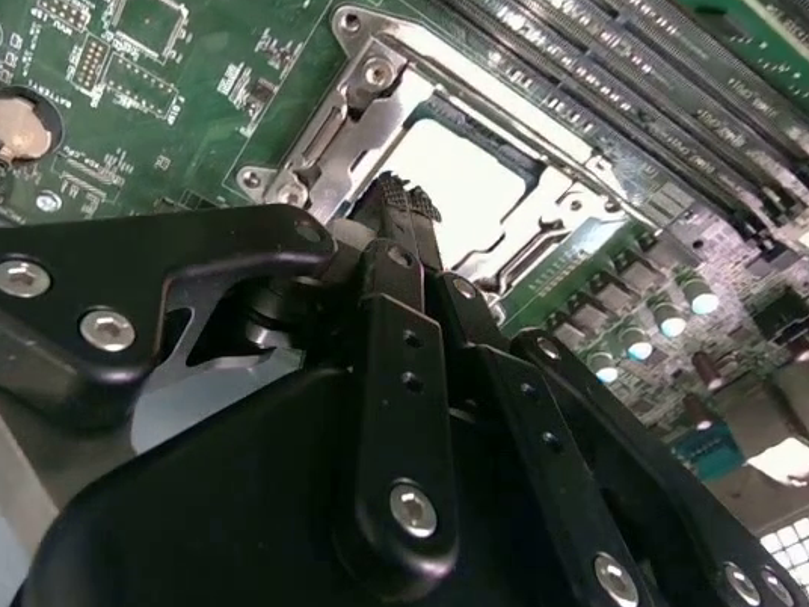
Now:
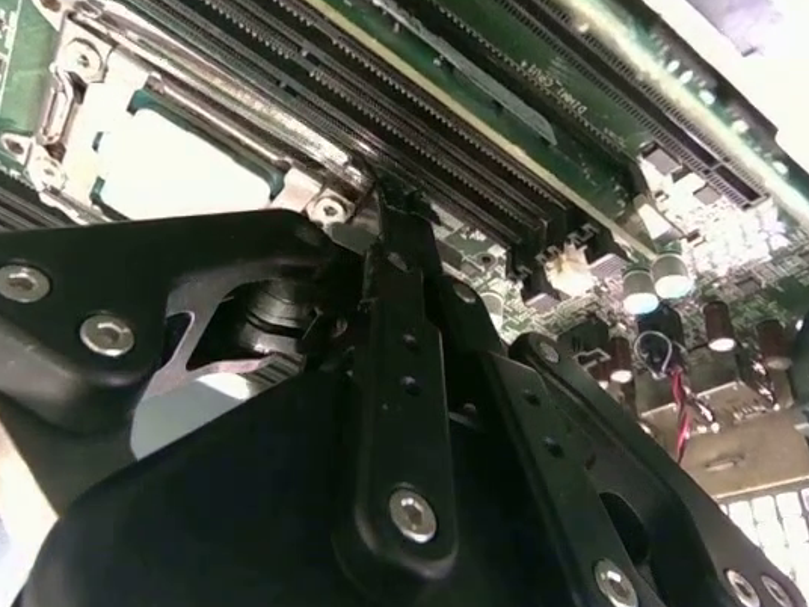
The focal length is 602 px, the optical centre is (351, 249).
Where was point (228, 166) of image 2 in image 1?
[493, 168]
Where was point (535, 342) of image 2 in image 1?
on the gripper
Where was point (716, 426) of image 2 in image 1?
out of view
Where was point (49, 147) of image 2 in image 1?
[300, 172]
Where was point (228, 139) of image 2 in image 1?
[495, 143]
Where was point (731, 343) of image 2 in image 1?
out of view
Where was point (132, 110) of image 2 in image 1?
[408, 124]
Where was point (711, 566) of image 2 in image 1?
on the gripper
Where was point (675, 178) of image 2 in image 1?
out of view
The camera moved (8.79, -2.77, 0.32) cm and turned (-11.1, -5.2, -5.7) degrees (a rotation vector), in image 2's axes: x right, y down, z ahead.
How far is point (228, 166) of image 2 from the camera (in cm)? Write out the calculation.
Same point in image 1: (493, 168)
Lens distortion: small
Without the rotation = (493, 168) rotated by (11.1, 5.2, 5.7) degrees = (574, 59)
Shift in x = 574 − 228 = 346 px
Pixels from centre = 574 − 351 = 223 px
Depth = (focal length × move right − pixels from centre × move ahead) / shift = (602 × 8.79 − 223 × 0.32) / 346 = (5291.58 − 71.36) / 346 = 5220.22 / 346 = 15.1 cm
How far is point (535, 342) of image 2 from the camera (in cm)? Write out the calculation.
Same point in image 1: it moves with the camera, so can't triangulate
Estimated depth ≈ 11.7 cm
